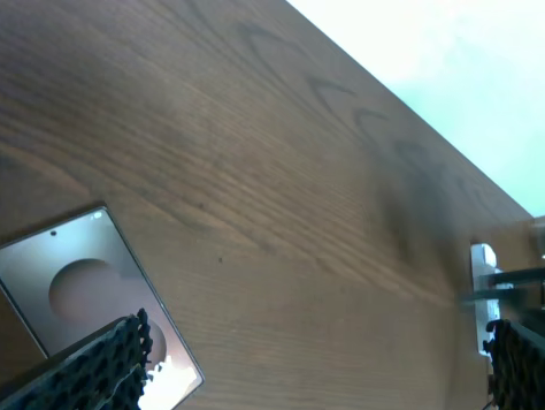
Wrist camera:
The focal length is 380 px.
How deep is the phone @ 68,274 relative to the fingertips, in the gripper's pointing direction? Reply in plain English.
That'd be 14 centimeters.

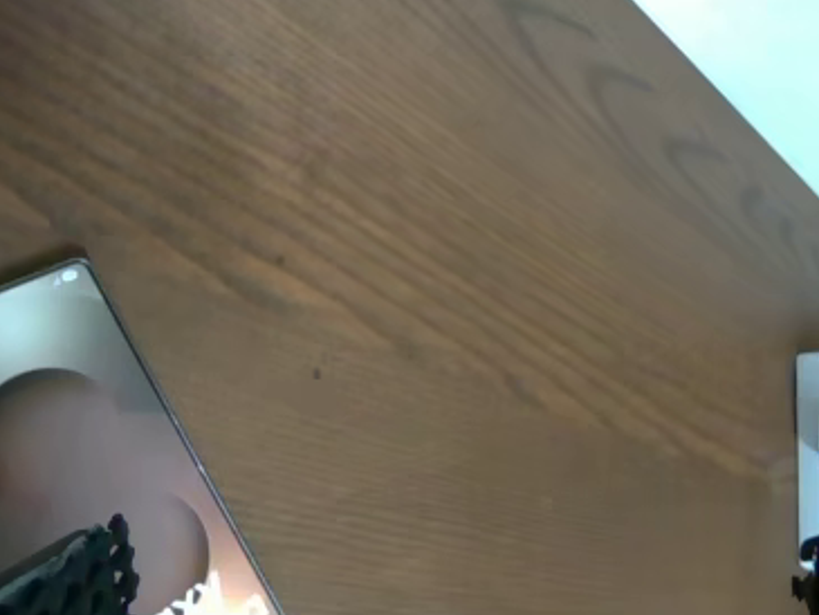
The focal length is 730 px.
How deep is the phone @ 3,393 relative to the fingertips, in the gripper's pointing direction? Reply in plain English.
That'd be 13 centimeters.

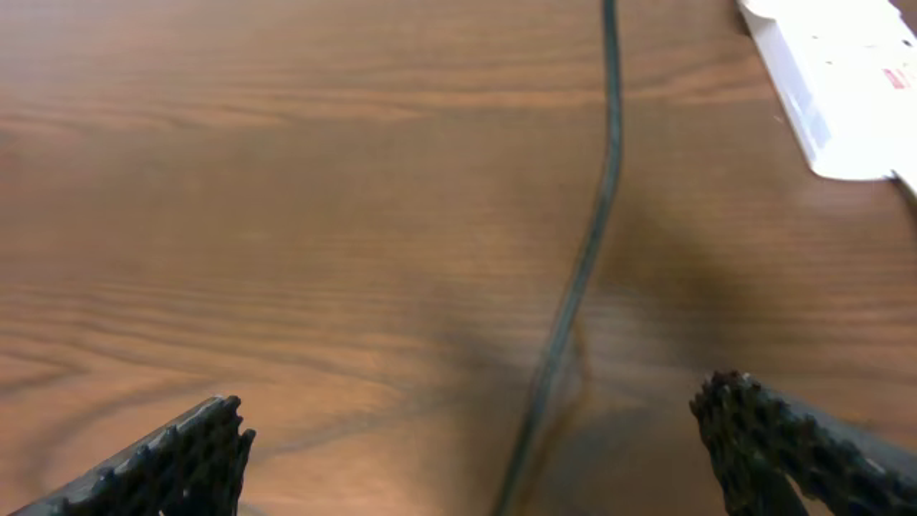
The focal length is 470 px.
How deep is the white adapter @ 836,43 relative to the fingertips, in the gripper's pointing direction? Reply in plain English.
That'd be 20 centimeters.

